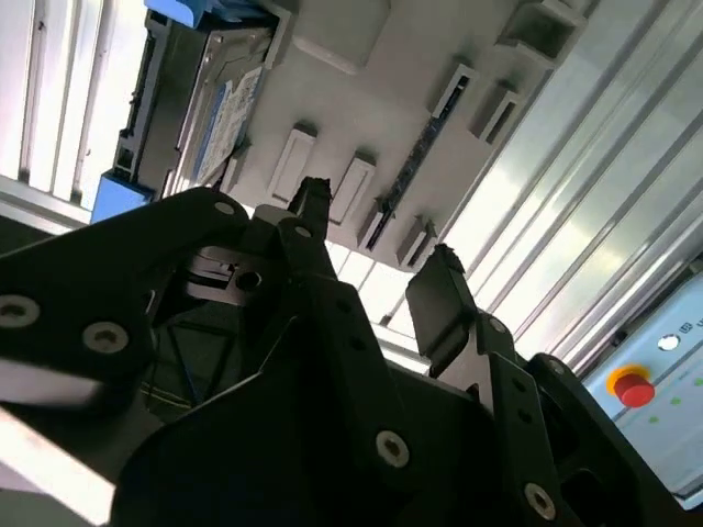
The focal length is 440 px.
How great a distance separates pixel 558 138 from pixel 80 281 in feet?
1.090

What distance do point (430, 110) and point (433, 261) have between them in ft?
0.614

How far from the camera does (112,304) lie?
6.7 centimetres

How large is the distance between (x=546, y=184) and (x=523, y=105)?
0.081m

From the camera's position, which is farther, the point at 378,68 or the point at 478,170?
the point at 478,170

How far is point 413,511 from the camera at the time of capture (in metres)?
0.064

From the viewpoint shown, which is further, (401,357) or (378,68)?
(401,357)

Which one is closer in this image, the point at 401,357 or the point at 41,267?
the point at 41,267

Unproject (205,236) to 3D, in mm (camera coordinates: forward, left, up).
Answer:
(93, 30, 5)

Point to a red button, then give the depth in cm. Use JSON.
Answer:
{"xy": [635, 388], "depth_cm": 37.0}

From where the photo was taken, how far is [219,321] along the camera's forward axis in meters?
1.375

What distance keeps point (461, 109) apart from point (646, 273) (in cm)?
22.6

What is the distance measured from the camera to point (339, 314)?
0.085 m

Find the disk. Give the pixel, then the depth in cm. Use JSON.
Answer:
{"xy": [220, 109], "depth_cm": 20.3}

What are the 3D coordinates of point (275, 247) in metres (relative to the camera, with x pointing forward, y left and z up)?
(0.106, 0.018, 0.003)

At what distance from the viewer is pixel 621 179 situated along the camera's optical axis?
0.333 meters

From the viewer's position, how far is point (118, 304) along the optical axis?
67mm

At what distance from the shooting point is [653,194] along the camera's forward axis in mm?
339

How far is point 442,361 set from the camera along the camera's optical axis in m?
0.122

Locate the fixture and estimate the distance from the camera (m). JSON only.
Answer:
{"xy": [363, 98], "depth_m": 0.297}
